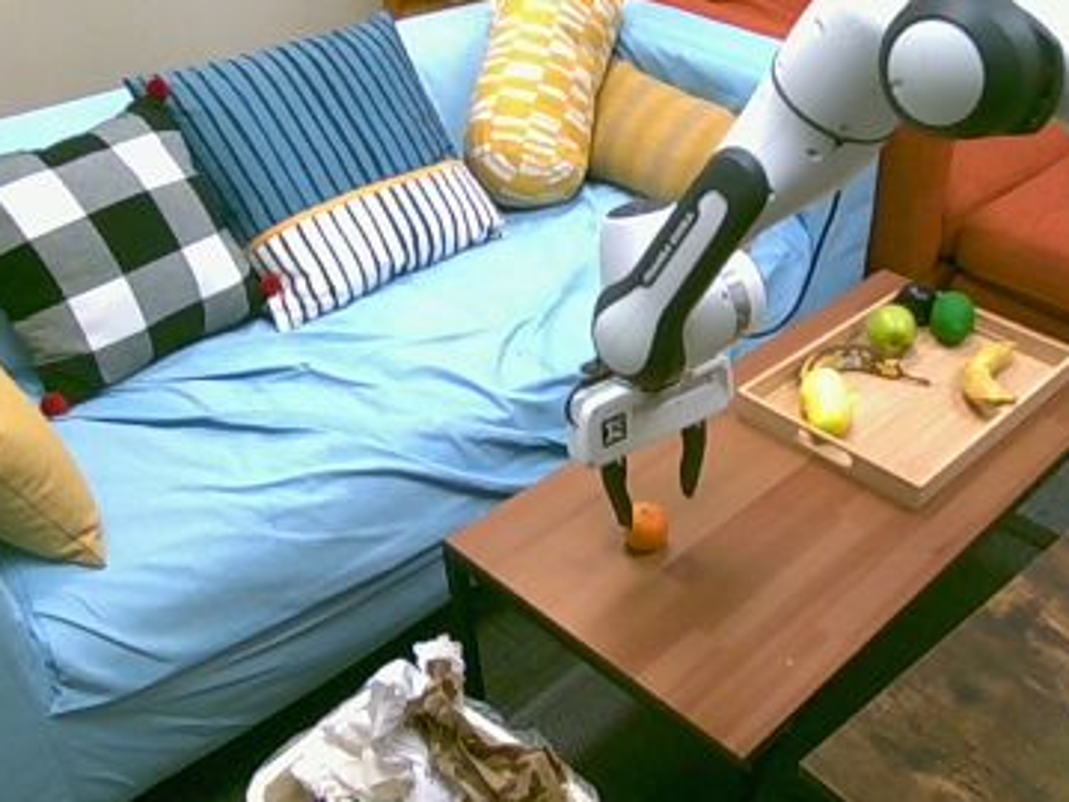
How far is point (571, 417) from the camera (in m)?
1.182
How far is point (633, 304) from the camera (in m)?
1.030
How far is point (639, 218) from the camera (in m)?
1.121
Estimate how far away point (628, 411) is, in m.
1.212
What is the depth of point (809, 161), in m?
0.930
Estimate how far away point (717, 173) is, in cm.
94.6
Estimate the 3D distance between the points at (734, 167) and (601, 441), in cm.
36.6
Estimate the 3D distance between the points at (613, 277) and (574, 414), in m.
0.143
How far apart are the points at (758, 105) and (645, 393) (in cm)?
36.4
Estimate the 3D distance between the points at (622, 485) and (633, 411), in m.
0.085
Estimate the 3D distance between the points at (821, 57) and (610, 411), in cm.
44.3
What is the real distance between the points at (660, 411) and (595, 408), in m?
0.087
